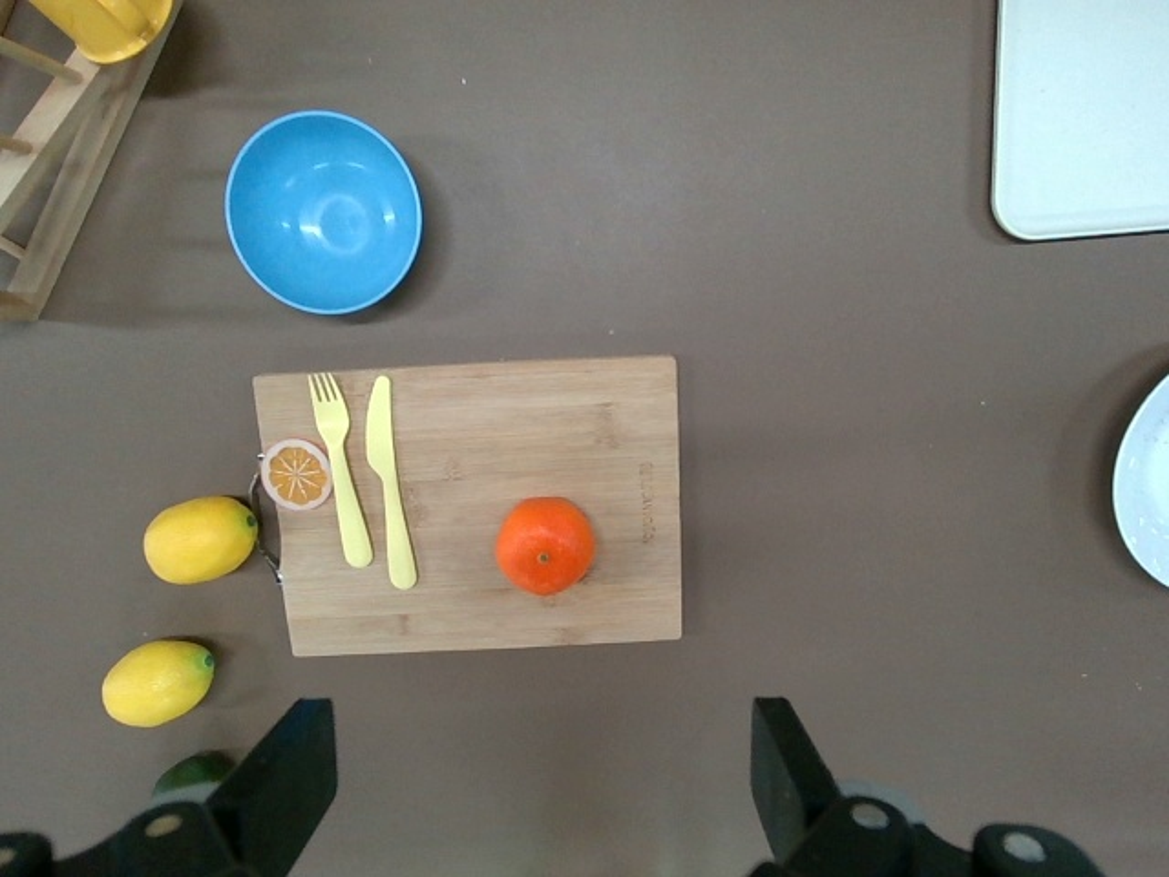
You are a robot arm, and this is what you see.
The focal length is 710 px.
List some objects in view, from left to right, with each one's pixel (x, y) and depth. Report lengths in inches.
wooden rack: [75, 126], 18.6 in
yellow lemon: [157, 682], 21.7 in
yellow lemon: [201, 539], 20.8 in
orange slice: [296, 475], 21.9 in
blue bowl: [322, 209], 20.4 in
yellow fork: [331, 413], 21.5 in
yellow knife: [379, 432], 21.7 in
wooden cutting board: [473, 441], 22.0 in
orange tangerine: [545, 545], 20.4 in
white rectangular tray: [1082, 132], 20.8 in

